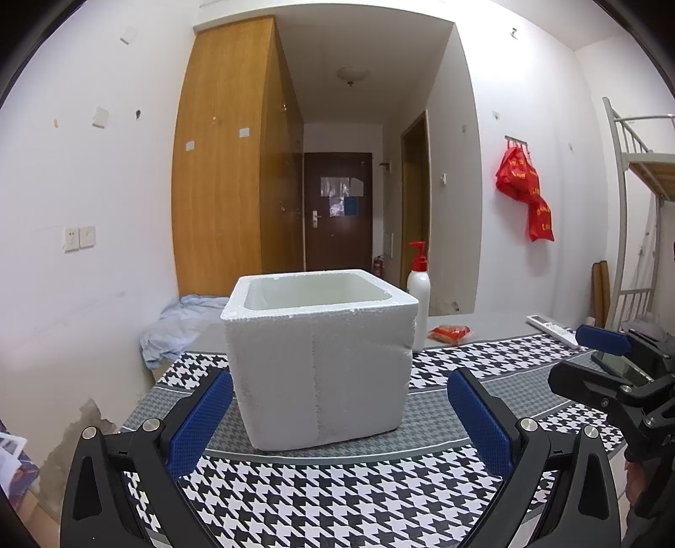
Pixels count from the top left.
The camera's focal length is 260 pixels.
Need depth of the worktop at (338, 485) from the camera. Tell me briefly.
Looks like 0.20m.
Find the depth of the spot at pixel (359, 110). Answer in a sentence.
It's 2.93m away.
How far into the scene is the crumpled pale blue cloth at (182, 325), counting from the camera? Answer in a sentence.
It's roughly 1.13m from the lens.
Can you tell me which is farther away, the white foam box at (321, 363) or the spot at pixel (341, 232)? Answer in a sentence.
The spot at pixel (341, 232) is further.
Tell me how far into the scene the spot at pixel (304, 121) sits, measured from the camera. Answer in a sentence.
The camera is 3.30m from the spot at pixel (304, 121).
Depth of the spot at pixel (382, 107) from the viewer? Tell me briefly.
Around 2.75m.
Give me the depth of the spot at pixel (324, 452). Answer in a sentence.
The camera is 0.25m from the spot at pixel (324, 452).
